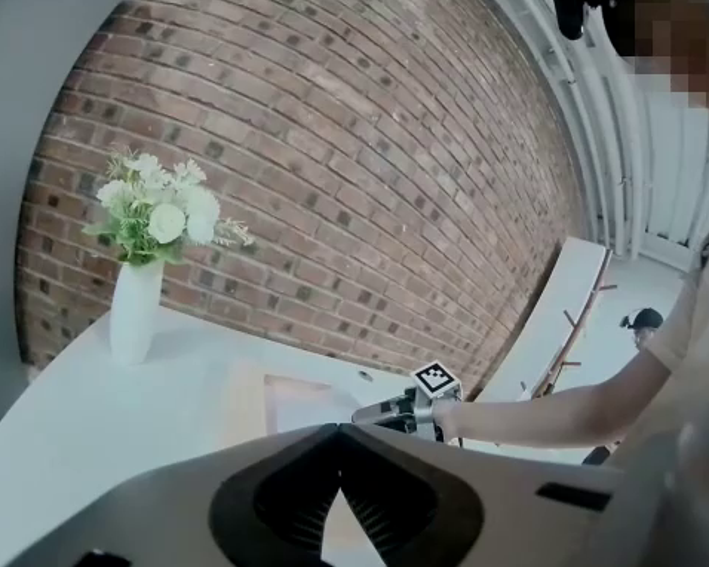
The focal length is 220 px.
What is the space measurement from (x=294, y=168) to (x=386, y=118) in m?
0.312

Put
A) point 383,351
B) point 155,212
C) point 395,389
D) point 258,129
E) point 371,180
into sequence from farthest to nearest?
point 383,351 → point 395,389 → point 371,180 → point 258,129 → point 155,212

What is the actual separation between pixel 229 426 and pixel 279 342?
416mm

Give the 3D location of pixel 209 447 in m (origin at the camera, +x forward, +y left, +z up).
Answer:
(0.221, 0.199, -0.222)

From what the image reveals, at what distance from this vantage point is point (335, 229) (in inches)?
24.51

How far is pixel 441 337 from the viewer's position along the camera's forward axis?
97.1 centimetres

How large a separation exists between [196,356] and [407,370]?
832 mm

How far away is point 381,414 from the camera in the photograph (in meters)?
0.334

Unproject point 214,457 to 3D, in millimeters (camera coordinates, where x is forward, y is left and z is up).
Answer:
(56, 50, -61)

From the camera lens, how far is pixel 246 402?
27.7 cm

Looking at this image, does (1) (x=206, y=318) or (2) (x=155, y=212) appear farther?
(1) (x=206, y=318)

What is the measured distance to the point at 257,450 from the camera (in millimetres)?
66

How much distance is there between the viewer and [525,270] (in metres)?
1.146

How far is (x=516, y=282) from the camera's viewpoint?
3.718 feet

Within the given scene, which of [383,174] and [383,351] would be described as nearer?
[383,174]

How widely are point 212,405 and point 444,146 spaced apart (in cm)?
94.2

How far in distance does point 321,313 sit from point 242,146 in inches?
19.77

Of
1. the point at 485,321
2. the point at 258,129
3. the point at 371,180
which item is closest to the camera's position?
the point at 258,129

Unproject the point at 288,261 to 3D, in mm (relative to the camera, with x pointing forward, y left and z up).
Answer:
(590, 177, 60)

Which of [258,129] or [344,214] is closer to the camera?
[258,129]

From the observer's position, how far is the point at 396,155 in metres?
0.632

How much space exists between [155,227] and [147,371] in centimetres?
26.2

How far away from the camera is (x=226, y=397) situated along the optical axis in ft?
0.896
